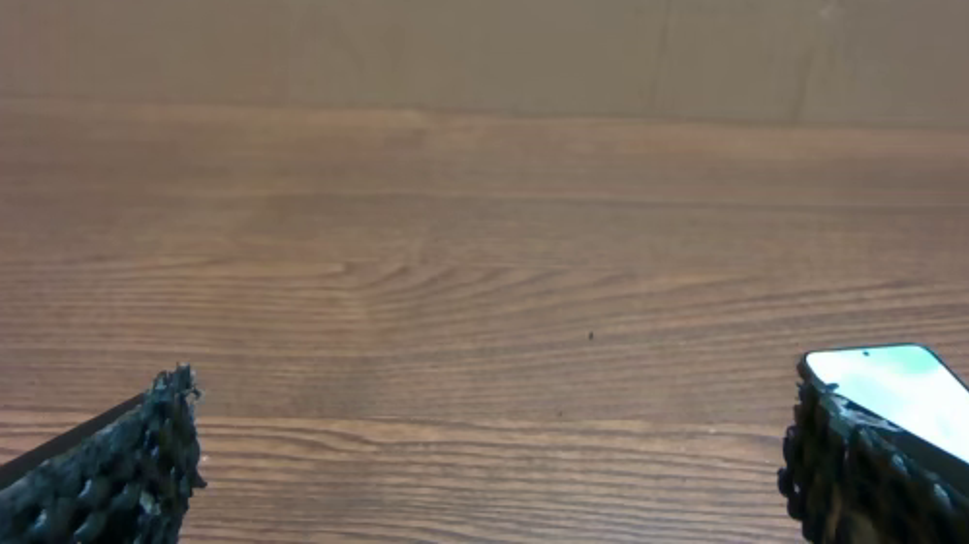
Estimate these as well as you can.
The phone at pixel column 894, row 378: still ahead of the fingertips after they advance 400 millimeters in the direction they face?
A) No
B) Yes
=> A
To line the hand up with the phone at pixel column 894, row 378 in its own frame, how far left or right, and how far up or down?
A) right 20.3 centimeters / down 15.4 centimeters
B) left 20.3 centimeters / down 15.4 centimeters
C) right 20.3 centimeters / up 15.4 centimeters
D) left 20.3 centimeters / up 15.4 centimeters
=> A
